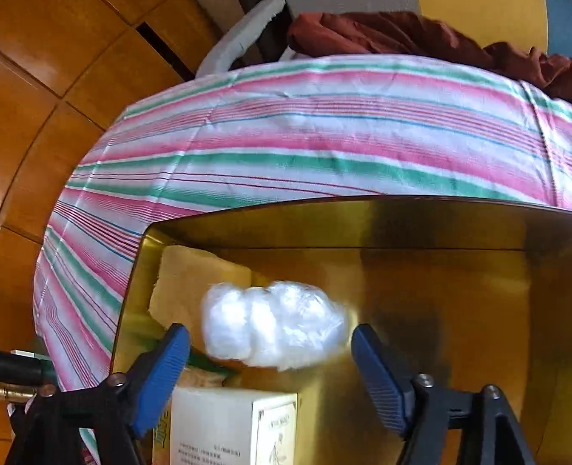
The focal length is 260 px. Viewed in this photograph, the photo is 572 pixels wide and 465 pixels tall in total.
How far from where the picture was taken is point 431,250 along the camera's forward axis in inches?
5.22

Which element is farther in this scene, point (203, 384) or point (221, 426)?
point (203, 384)

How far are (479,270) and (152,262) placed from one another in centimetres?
20.8

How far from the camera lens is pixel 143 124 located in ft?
1.268

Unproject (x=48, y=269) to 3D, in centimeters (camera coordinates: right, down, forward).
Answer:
(-50.5, 6.7, 38.0)

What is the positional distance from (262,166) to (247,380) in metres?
0.163

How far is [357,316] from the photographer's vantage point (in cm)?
13.6

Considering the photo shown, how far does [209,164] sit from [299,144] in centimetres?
9.4

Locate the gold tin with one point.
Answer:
(565, 298)

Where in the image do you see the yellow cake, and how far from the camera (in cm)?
(194, 280), 14.6 cm

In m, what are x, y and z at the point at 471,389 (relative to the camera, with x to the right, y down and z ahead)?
(0.101, 0.079, 0.093)

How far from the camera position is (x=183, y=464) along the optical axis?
8.1 cm

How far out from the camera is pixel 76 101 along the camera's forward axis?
0.520 m

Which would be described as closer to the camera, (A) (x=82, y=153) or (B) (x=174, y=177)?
(B) (x=174, y=177)

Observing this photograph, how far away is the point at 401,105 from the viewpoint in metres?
0.181

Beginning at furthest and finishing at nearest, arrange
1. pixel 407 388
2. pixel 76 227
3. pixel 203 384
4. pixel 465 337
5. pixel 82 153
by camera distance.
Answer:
1. pixel 82 153
2. pixel 76 227
3. pixel 203 384
4. pixel 465 337
5. pixel 407 388

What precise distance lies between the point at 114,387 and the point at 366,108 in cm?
23.7

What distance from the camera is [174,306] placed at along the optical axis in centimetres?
14.6

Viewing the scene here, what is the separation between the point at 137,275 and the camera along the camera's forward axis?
155 mm
